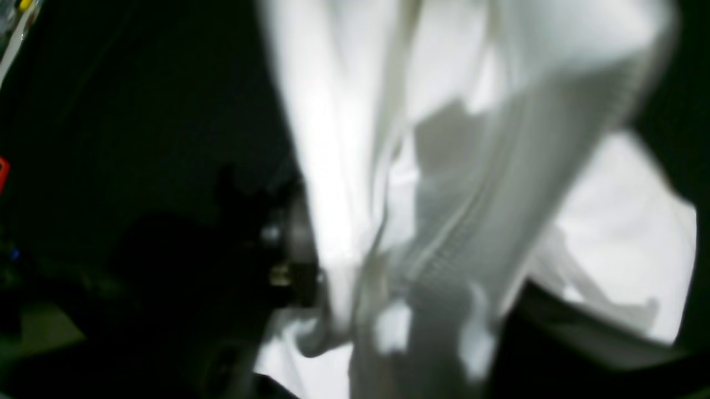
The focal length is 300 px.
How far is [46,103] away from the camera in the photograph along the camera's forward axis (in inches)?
12.24

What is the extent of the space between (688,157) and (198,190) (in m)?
0.351

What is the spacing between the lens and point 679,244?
158 millimetres

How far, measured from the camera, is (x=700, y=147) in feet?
0.603

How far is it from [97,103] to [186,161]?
0.124 meters

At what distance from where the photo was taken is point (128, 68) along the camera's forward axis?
295 millimetres

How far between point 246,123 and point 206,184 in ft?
0.206

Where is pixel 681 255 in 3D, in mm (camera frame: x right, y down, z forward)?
(172, 29, 158)

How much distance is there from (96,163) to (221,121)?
0.447 ft

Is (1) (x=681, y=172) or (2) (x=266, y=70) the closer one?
(1) (x=681, y=172)

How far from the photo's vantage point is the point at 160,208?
0.882 ft

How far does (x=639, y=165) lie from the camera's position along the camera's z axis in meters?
0.167

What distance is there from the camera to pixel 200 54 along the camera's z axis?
0.913 ft

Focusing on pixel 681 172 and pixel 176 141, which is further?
pixel 176 141

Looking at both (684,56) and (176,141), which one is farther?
(176,141)

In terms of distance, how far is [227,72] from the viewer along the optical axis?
0.269 meters

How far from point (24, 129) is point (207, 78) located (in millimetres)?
219

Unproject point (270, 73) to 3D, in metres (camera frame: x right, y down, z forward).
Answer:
(-0.073, -0.108, 0.259)

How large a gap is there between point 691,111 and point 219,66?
1.149 ft

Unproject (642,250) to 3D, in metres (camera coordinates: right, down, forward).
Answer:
(0.152, 0.027, 0.160)

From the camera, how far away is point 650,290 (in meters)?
0.157
